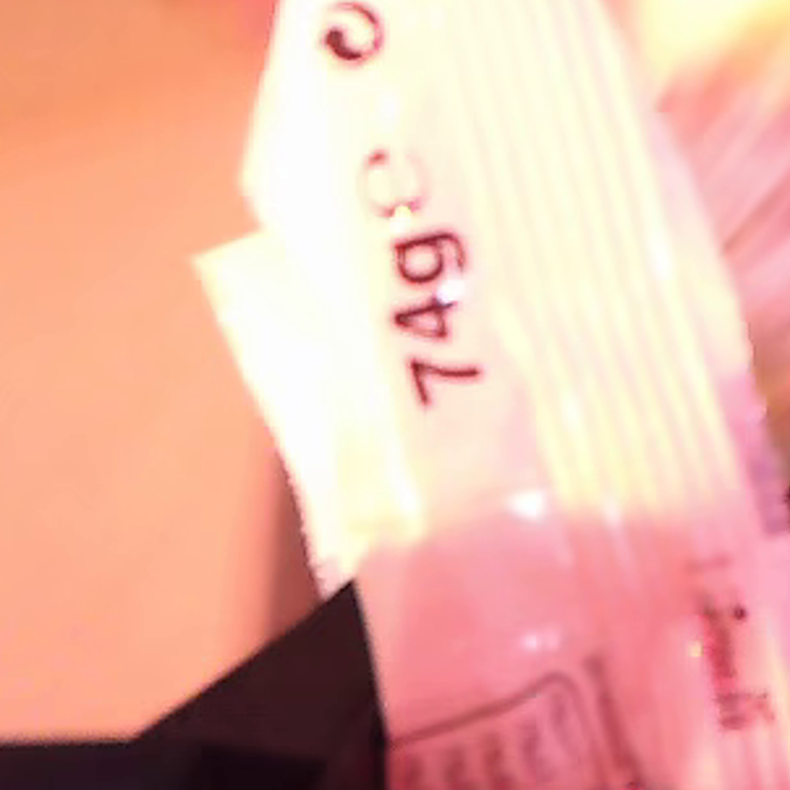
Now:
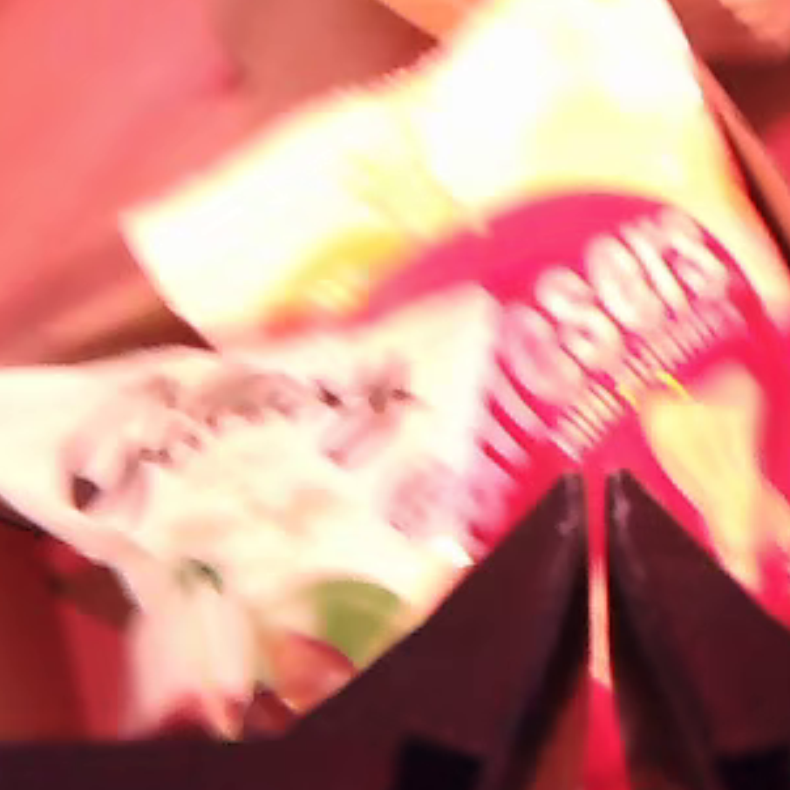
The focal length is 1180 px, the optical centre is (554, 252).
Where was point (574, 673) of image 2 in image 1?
on the gripper
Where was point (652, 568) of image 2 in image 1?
on the gripper
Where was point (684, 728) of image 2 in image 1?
on the gripper
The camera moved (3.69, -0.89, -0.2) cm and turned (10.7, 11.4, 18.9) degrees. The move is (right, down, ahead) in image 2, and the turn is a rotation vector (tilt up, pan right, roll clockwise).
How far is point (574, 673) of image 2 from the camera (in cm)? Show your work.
Same point in image 1: it moves with the camera, so can't triangulate
Depth ≈ 11.2 cm
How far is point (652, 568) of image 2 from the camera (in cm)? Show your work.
Same point in image 1: it moves with the camera, so can't triangulate
Depth ≈ 10.5 cm
